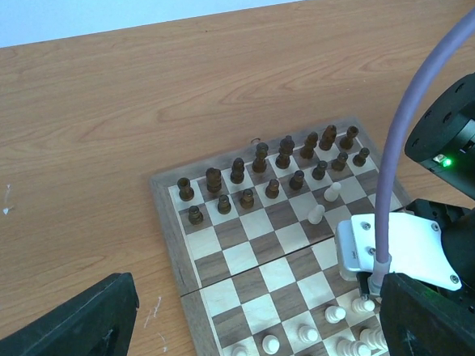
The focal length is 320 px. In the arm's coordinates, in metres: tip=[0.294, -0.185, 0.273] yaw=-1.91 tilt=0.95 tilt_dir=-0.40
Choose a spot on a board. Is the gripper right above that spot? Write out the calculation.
Board: pixel (223, 256)
Where the gripper would land: (236, 335)
Gap right in the image ≈ -0.017 m
Gap up in the image ≈ 0.075 m
Image right, in the arm's axes = (cos(yaw), sin(yaw)) = (cos(-1.91), sin(-1.91)) = (-0.333, -0.943)
Image up, in the arm's axes = (-sin(yaw), cos(yaw)) = (0.943, -0.333)
Move = gap right * image right + gap up * image up = -0.017 * (-0.333, -0.943) + 0.075 * (0.943, -0.333) = (0.076, -0.009) m
New position = tip + move = (0.294, -0.185) + (0.076, -0.009) = (0.370, -0.194) m
Distance to move = sqrt(0.076^2 + (-0.009)^2) = 0.077 m
Lined up (within 0.02 m)? 0.077 >= 0.02, so no
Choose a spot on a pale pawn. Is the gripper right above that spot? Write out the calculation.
Pale pawn: pixel (332, 193)
Where the gripper would land: (236, 335)
Gap right in the image ≈ 0.103 m
Gap up in the image ≈ 0.144 m
Image right, in the arm's axes = (cos(yaw), sin(yaw)) = (cos(-1.91), sin(-1.91)) = (-0.333, -0.943)
Image up, in the arm's axes = (-sin(yaw), cos(yaw)) = (0.943, -0.333)
Move = gap right * image right + gap up * image up = 0.103 * (-0.333, -0.943) + 0.144 * (0.943, -0.333) = (0.101, -0.145) m
New position = tip + move = (0.294, -0.185) + (0.101, -0.145) = (0.395, -0.330) m
Distance to move = sqrt(0.101^2 + (-0.145)^2) = 0.177 m
Lined up (within 0.02 m)? 0.177 >= 0.02, so no
